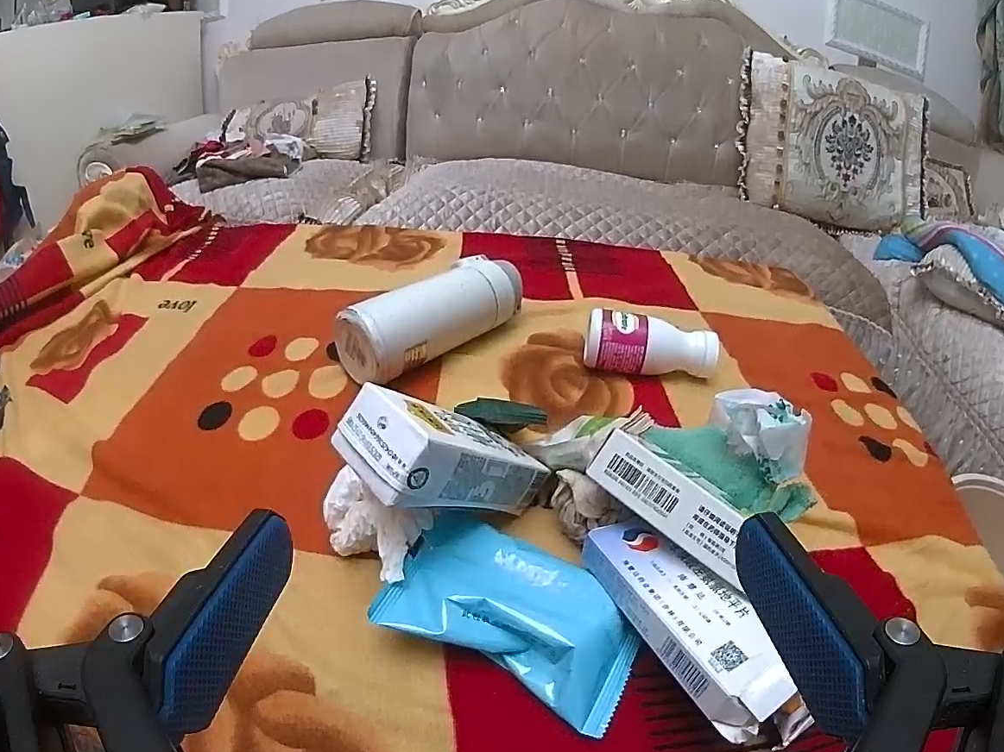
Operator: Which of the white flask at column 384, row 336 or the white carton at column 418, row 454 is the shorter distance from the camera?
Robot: The white carton.
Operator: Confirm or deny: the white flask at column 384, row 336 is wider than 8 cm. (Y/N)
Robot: N.
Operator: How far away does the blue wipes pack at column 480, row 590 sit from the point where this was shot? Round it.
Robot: ~23 cm.
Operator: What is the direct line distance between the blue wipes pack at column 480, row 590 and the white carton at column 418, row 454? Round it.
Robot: ~7 cm.
